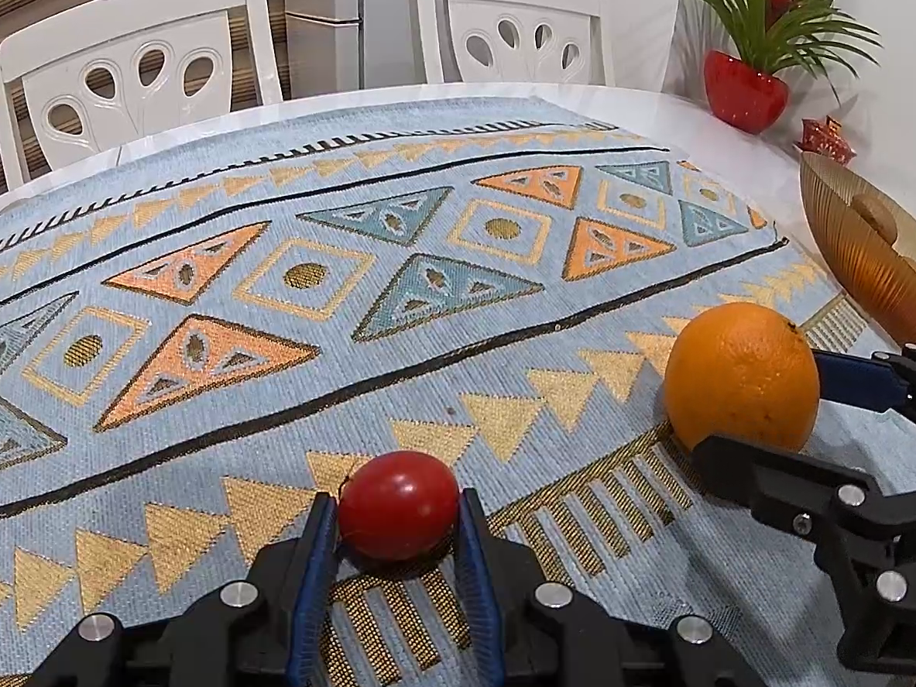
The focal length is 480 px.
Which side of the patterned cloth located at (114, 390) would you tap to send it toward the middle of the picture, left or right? left
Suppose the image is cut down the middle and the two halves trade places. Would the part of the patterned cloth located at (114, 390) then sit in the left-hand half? no
